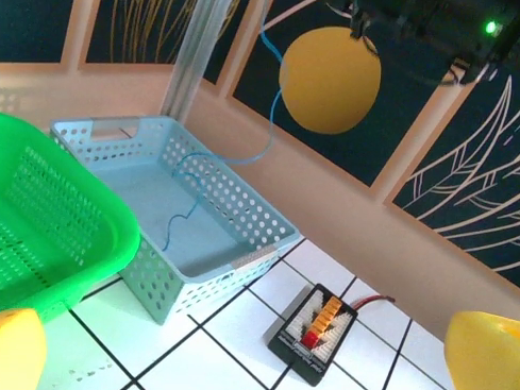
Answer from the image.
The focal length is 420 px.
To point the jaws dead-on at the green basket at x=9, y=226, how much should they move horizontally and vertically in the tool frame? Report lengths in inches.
Left 10.0 inches / down 7.1 inches

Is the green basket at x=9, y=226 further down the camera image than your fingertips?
No

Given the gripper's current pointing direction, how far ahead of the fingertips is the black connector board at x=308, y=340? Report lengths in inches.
Roughly 11.1 inches

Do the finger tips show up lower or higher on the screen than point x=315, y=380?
Higher

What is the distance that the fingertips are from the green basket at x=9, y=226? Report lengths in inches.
Roughly 17.5 inches

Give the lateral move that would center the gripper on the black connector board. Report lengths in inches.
Right 3.1 inches

